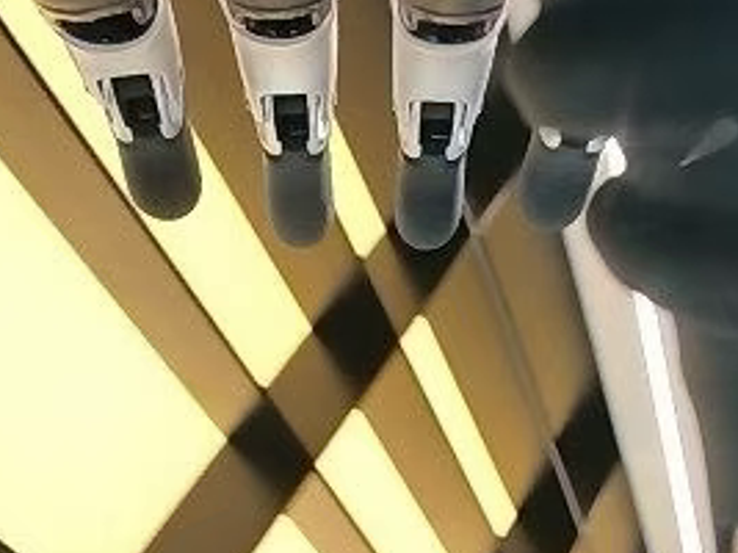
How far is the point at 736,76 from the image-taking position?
0.060 metres

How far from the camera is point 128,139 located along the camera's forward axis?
15.0cm

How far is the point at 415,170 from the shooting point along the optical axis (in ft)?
0.588

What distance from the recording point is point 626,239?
0.243 feet

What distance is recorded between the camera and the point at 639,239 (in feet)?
0.237

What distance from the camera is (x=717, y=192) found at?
6.5 cm

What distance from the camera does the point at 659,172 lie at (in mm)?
68

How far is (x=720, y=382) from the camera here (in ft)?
0.255

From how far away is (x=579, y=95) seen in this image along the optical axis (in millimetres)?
68
